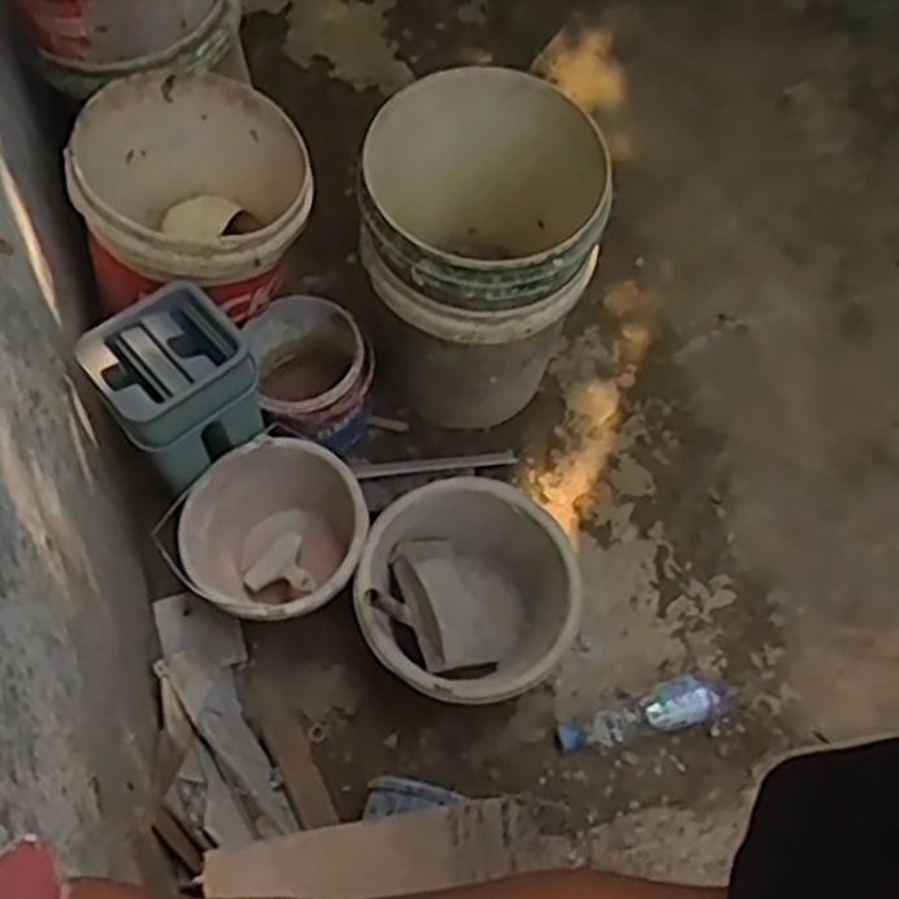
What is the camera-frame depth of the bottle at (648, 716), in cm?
133.8
